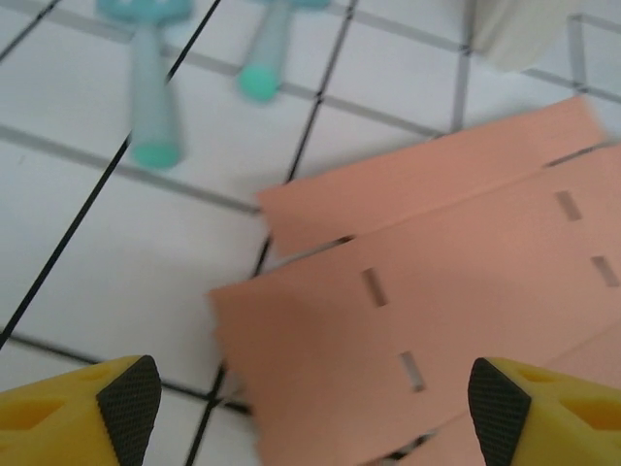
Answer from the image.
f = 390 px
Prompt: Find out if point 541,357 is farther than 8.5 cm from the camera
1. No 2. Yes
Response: 2.

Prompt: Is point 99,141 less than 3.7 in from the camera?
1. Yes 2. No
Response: 2.

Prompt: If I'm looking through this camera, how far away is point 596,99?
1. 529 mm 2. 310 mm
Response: 2.

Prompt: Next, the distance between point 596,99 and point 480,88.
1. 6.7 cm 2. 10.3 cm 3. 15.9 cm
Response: 2.

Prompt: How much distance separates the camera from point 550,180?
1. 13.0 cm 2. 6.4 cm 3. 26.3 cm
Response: 3.

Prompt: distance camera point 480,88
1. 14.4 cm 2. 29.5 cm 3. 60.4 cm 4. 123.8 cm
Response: 2.

